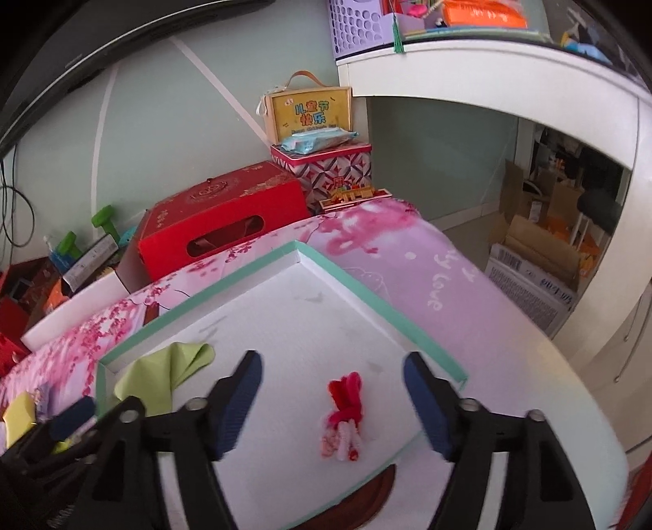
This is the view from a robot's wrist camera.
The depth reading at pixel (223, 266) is 322 mm.
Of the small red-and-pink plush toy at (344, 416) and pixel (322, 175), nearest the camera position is the small red-and-pink plush toy at (344, 416).
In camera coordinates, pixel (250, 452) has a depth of 150 mm.
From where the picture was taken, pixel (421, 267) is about 271 mm away.
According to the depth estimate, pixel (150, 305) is 287 mm from the camera.
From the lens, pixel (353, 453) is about 129 mm away.
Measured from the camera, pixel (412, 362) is 97 mm away.
